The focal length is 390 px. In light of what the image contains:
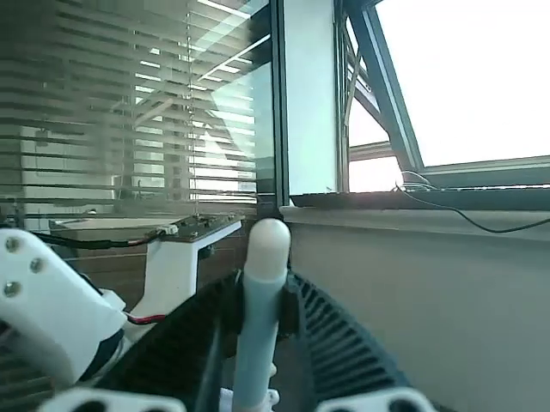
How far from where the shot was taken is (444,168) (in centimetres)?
91.1

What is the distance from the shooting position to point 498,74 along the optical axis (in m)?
0.78

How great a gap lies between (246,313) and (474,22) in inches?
34.81

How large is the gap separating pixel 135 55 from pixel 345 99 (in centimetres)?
50.2

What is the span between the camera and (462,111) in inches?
33.75

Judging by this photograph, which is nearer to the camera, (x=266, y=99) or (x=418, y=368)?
(x=418, y=368)

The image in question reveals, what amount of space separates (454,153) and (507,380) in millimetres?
554

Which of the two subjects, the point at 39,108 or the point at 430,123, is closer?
the point at 39,108

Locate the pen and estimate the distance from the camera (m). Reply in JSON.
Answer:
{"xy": [258, 300], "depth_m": 0.125}

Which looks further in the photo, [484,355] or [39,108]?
[39,108]

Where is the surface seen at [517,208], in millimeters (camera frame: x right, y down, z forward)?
(247, 2, 413)

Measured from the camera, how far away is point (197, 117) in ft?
2.54

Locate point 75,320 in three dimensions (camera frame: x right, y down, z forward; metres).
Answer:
(-0.068, 0.037, 0.126)

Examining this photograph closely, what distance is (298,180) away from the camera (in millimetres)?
871

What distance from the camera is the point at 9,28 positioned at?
23.25 inches

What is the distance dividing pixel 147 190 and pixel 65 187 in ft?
0.43

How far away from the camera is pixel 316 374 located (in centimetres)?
8.5

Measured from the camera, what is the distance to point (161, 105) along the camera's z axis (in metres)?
0.73
